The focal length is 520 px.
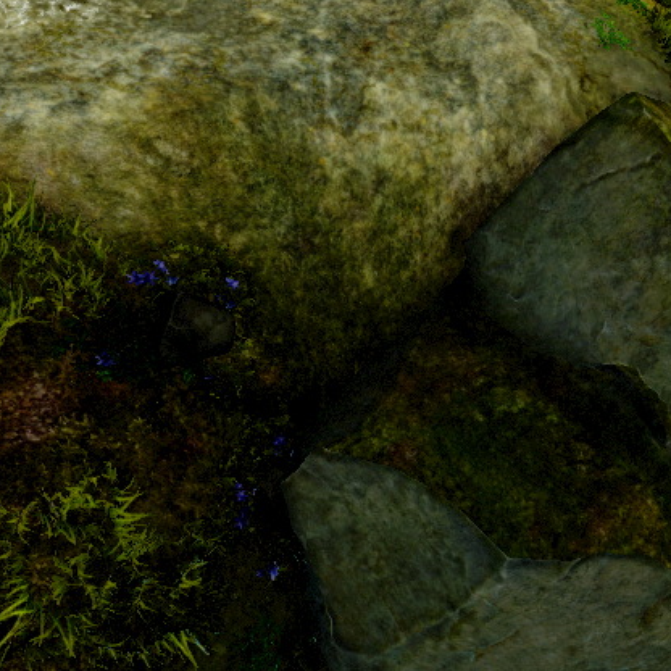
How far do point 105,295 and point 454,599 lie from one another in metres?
3.51

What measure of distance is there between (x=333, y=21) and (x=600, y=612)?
20.7ft

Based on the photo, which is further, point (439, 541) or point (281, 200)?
point (281, 200)

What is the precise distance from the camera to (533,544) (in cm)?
338

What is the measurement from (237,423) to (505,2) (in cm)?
545

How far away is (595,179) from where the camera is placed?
433 cm

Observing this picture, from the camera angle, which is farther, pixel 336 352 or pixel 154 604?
pixel 336 352

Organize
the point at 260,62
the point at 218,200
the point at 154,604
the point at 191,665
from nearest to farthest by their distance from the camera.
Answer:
the point at 154,604, the point at 191,665, the point at 218,200, the point at 260,62

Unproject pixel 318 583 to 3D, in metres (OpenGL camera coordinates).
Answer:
(-0.14, -2.33, -4.64)

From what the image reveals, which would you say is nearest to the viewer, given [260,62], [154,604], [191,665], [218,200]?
[154,604]

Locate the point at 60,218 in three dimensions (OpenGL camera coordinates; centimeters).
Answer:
(-197, 81, -414)

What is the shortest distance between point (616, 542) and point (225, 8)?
6.47 meters

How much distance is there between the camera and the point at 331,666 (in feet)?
15.9

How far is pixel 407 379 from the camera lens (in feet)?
15.0

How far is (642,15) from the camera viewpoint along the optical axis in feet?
20.7

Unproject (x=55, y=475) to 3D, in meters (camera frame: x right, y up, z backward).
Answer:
(-1.86, -0.97, -3.64)

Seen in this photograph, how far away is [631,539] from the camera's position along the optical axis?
3370 mm

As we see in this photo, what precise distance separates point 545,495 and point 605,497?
0.48 meters

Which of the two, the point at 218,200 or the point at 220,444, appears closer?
the point at 220,444

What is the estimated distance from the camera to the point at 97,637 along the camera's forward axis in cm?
327

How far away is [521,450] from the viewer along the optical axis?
4.06 m

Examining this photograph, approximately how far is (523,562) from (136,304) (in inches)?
137

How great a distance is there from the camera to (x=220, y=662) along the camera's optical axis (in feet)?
13.9
